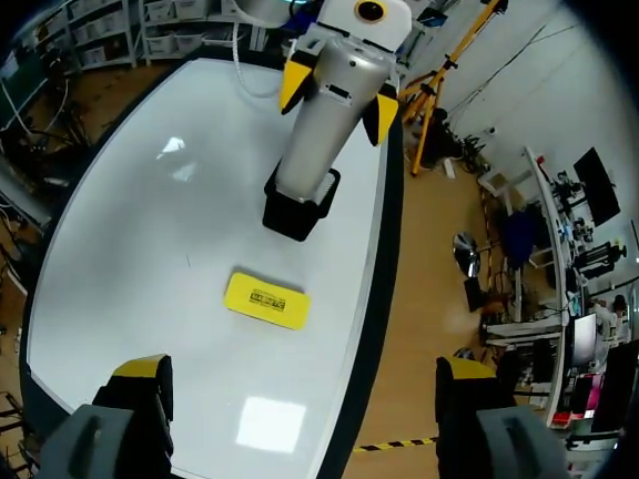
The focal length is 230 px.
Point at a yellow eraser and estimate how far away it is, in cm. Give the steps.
Location: (270, 303)
Endpoints: (228, 289), (306, 314)
Span in the image = √((306 − 228)² + (314 − 289)²) = 82 px
Actual span ≈ 10.6 cm
Distance from the camera = focal length × actual span ÷ span in the image = 230 × 10.6 ÷ 82 = 29.7 cm
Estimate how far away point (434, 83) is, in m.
1.104
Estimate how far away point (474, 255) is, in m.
1.491
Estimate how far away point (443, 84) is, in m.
1.450
